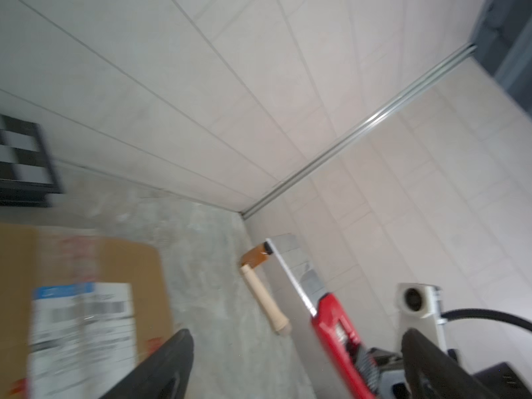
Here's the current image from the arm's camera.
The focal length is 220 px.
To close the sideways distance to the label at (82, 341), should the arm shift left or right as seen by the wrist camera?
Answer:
left
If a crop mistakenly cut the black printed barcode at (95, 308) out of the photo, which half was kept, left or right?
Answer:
right
